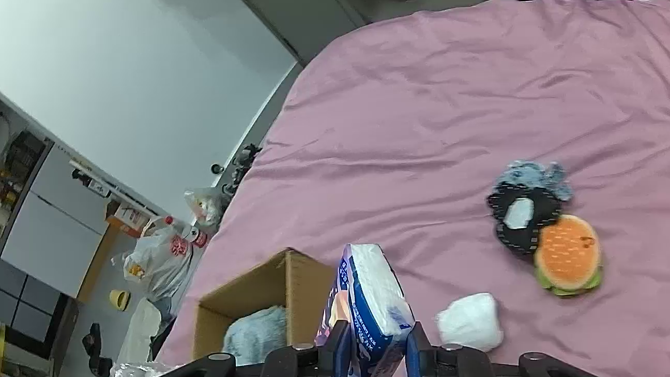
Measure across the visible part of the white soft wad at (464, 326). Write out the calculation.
Real size: about 4.5 cm
Edge pixels: (439, 333), (498, 319)
Size in the image = sqrt((498 - 439)^2 + (333 - 319)^2) = 61 px
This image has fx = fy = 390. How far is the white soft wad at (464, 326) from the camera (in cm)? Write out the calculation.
Distance from the camera = focal length * real size / size in the image = 390 * 4.5 / 61 = 28.8 cm
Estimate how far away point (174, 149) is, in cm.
132.8
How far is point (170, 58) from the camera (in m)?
1.219
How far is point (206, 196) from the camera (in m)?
1.340
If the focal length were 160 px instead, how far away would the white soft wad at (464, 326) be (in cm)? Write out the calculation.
Distance from the camera = focal length * real size / size in the image = 160 * 4.5 / 61 = 11.8 cm
